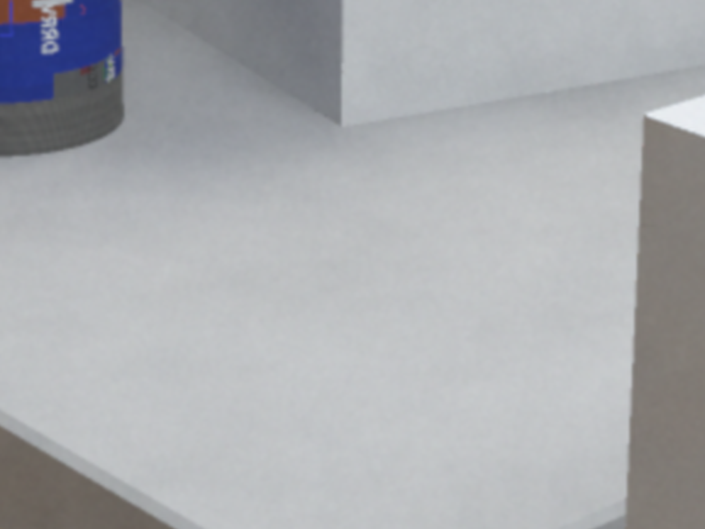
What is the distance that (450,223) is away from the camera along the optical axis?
0.657 m

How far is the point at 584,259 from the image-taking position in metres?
0.635

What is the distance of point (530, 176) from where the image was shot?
68.9cm

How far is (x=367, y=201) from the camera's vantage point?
672 millimetres

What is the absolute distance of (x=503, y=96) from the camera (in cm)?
74.6
